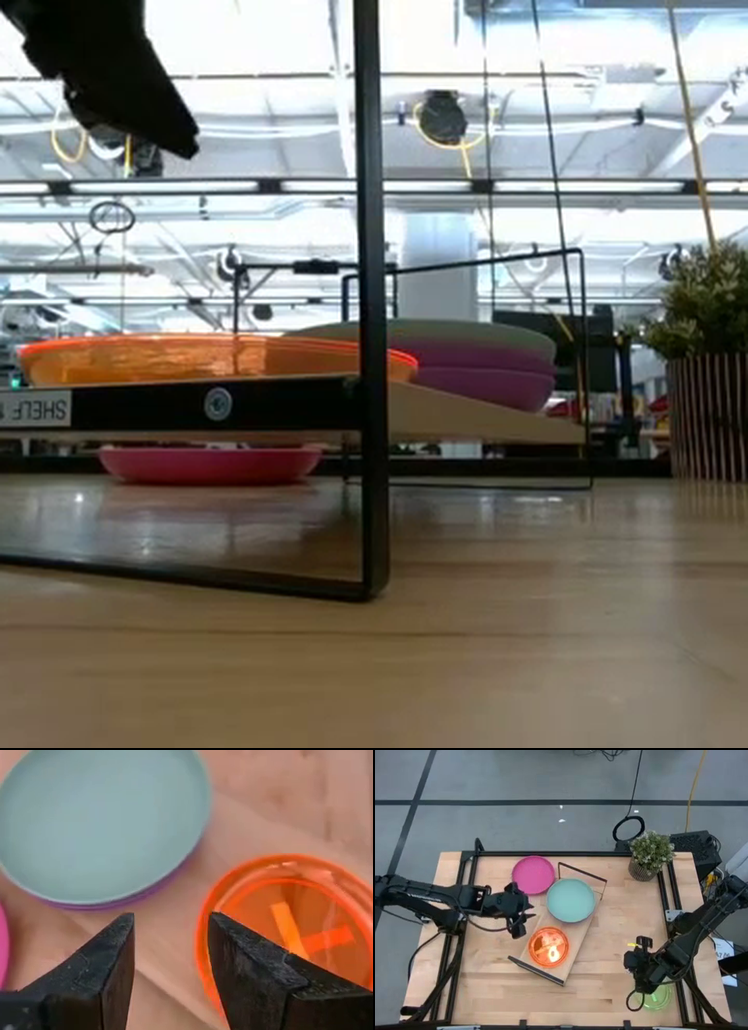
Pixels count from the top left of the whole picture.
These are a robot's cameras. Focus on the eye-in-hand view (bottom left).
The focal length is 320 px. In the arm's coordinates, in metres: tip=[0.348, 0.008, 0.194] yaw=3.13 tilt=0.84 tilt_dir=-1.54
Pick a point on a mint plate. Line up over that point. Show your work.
Mint plate: pixel (98, 809)
Going straight down, the gripper lands at: (168, 991)
Gap right in the image: about -0.061 m
Gap up in the image: about 0.163 m
Image right, in the arm's axes = (cos(yaw), sin(yaw)) = (cos(3.13), sin(3.13)) = (-1.000, 0.012)
Image up, in the arm's axes = (-sin(yaw), cos(yaw)) = (-0.012, -1.000)
Move = gap right * image right + gap up * image up = -0.061 * (-1.000, 0.012) + 0.163 * (-0.012, -1.000) = (0.059, -0.164) m
New position = tip + move = (0.348, 0.008) + (0.059, -0.164) = (0.407, -0.156) m
Distance to move = sqrt(0.059^2 + (-0.164)^2) = 0.174 m
Already lined up (within 0.02 m)? 0.174 >= 0.02, so no
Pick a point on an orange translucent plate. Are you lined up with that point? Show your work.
Orange translucent plate: pixel (307, 931)
Going straight down, the gripper lands at: (168, 991)
Gap right in the image: about 0.114 m
Gap up in the image: about 0.043 m
Image right, in the arm's axes = (cos(yaw), sin(yaw)) = (cos(3.13), sin(3.13)) = (-1.000, 0.012)
Image up, in the arm's axes = (-sin(yaw), cos(yaw)) = (-0.012, -1.000)
Move = gap right * image right + gap up * image up = 0.114 * (-1.000, 0.012) + 0.043 * (-0.012, -1.000) = (-0.115, -0.042) m
New position = tip + move = (0.348, 0.008) + (-0.115, -0.042) = (0.233, -0.034) m
Distance to move = sqrt((-0.115)^2 + (-0.042)^2) = 0.122 m
Lined up (within 0.02 m)? 0.122 >= 0.02, so no
